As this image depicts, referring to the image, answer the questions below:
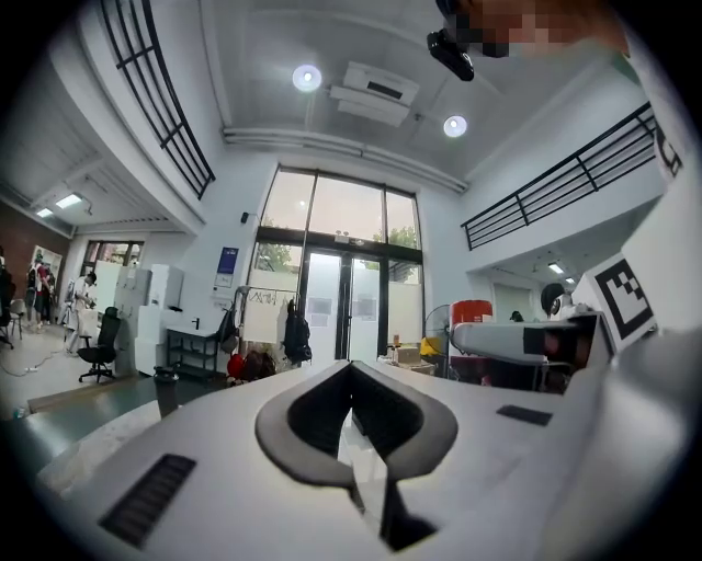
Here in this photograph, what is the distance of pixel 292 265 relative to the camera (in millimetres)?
2825

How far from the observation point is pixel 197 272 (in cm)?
208.1

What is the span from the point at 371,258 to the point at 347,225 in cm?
82.9

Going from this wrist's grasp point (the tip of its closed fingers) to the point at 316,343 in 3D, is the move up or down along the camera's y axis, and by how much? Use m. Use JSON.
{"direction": "down", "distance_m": 1.023}

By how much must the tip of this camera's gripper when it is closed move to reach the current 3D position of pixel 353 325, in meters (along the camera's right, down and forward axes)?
(0.070, 0.764, 2.749)

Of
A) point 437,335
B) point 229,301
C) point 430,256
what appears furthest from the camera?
point 430,256

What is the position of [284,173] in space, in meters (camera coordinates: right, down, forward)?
(-1.430, -2.361, 3.154)

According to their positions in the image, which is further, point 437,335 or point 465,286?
point 465,286

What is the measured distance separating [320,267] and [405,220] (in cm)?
229.8

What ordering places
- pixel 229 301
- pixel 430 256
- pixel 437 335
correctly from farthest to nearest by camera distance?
1. pixel 430 256
2. pixel 437 335
3. pixel 229 301

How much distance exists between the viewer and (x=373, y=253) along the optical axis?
125.66 inches

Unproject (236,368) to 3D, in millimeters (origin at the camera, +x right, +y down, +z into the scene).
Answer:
(-1551, 1224, 1851)

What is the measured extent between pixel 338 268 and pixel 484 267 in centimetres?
329.1

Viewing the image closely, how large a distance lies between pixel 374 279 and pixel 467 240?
2722mm

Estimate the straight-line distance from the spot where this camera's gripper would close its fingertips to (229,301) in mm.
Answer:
2724

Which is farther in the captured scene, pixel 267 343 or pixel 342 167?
pixel 342 167

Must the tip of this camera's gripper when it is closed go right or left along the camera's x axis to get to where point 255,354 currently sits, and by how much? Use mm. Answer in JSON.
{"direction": "left", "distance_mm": 1322}

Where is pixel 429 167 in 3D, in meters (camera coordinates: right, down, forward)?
(1.925, -2.724, 3.292)

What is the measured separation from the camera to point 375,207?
11.599ft

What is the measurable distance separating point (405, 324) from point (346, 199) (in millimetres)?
2896

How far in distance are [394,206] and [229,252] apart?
3541 millimetres

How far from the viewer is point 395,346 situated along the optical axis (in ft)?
7.63

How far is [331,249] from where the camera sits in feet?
9.89

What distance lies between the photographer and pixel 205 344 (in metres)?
1.69

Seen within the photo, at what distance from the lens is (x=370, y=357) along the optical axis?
2.81m

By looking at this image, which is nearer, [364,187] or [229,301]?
[229,301]

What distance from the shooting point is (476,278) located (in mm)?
3490
